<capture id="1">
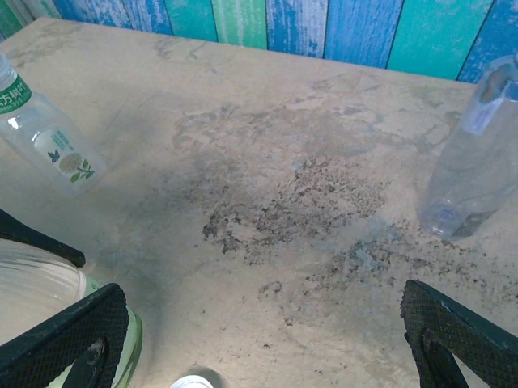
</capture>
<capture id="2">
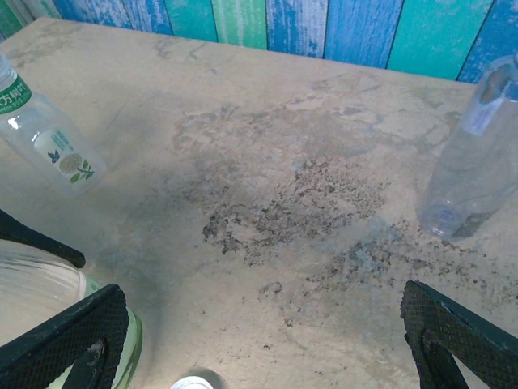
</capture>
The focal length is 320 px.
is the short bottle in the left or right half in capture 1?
left

